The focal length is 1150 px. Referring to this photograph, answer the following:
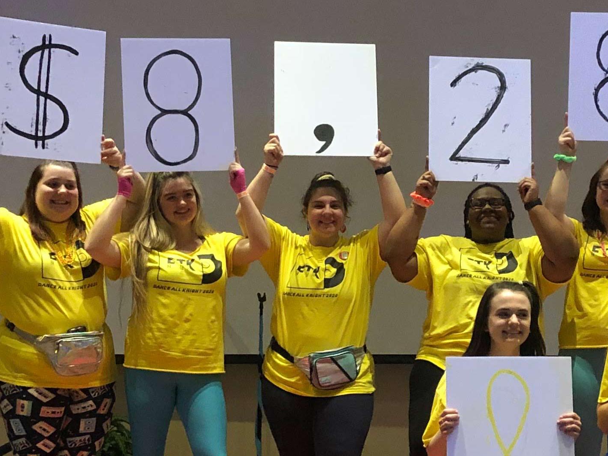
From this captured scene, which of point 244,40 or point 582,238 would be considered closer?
point 582,238

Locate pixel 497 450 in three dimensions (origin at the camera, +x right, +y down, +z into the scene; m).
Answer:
(0.48, 0.56, 2.85)

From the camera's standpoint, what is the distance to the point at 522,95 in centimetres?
369

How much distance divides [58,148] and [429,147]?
3.88 ft

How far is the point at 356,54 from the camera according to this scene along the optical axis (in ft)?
12.5

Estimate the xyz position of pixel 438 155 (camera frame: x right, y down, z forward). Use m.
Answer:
(0.43, -0.23, 3.65)

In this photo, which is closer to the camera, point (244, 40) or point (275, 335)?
point (275, 335)

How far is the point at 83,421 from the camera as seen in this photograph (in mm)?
3621

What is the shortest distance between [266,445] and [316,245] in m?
1.79

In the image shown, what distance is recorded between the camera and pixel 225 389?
517cm

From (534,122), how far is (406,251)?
1667 millimetres

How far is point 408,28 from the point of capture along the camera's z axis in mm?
5097

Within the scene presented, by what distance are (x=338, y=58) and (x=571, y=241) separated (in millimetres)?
976

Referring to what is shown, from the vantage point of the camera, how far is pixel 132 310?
389 cm

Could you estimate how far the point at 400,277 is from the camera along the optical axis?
3695 millimetres

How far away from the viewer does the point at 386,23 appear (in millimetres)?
5114

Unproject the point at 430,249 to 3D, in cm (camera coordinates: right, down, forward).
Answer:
(41, 7, 369)

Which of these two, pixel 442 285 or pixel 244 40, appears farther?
pixel 244 40

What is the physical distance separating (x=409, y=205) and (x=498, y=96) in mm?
1446

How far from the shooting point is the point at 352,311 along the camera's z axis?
356 cm

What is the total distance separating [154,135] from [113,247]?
1.25ft
